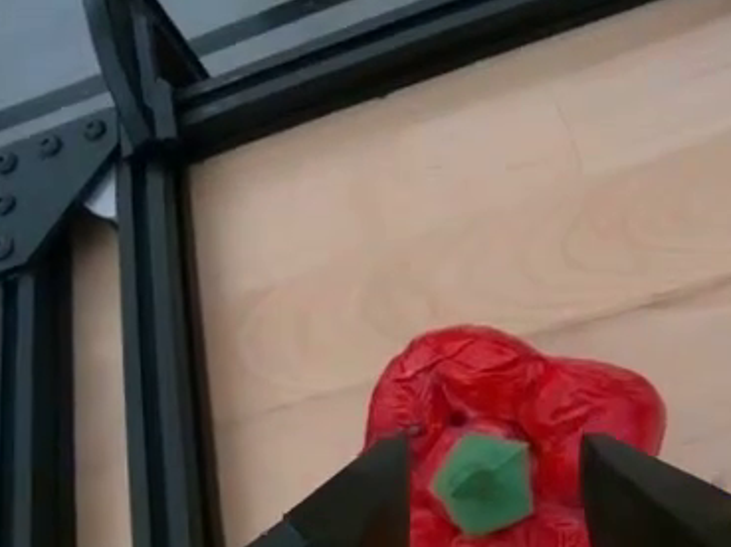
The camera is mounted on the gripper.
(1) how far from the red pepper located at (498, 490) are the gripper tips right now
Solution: 0.7 inches
